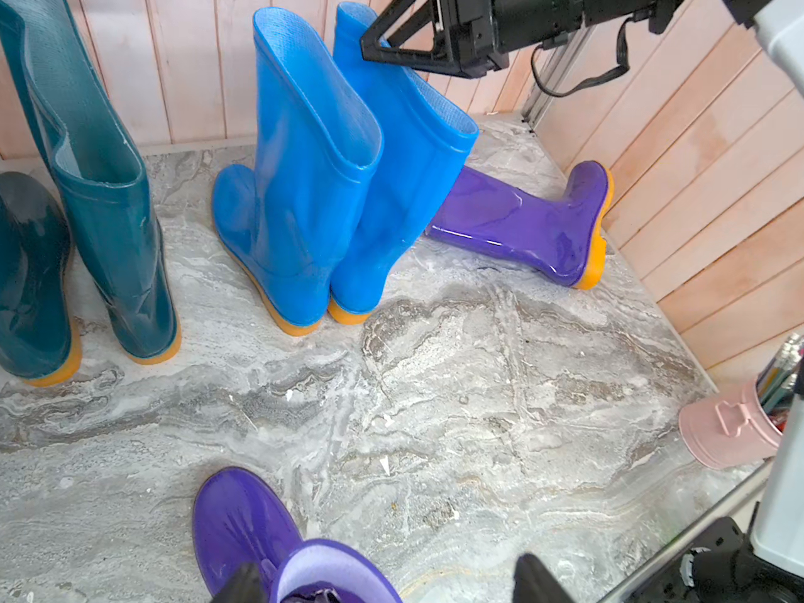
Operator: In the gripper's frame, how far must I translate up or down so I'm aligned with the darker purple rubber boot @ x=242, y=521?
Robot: It's 21.0 cm down.
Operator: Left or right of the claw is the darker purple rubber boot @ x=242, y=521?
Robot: I'd say left.
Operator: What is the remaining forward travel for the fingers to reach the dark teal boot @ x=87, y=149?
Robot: Estimated 19.6 cm.
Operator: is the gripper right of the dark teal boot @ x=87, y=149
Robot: yes
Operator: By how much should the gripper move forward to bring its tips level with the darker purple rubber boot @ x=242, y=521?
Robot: Approximately 19.4 cm.
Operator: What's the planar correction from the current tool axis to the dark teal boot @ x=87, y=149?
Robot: The gripper should go 17.1 cm left and 6.8 cm up.
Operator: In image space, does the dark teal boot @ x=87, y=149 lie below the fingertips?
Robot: No.
